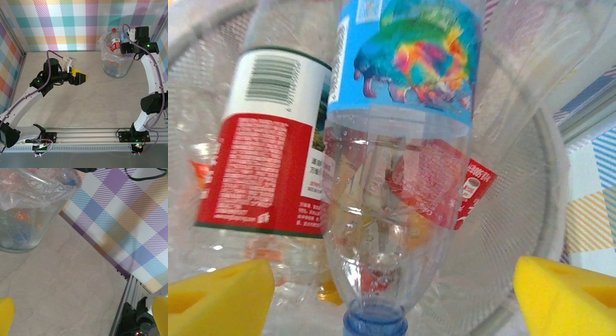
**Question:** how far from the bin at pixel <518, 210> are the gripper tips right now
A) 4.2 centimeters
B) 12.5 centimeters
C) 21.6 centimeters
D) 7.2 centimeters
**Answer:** B

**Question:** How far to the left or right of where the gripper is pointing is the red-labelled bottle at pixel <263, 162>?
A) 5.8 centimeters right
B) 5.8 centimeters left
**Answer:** B

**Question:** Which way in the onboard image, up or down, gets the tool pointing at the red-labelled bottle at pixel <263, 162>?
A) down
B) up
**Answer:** B

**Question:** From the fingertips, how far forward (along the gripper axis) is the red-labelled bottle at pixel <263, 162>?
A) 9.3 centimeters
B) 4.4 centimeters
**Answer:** B

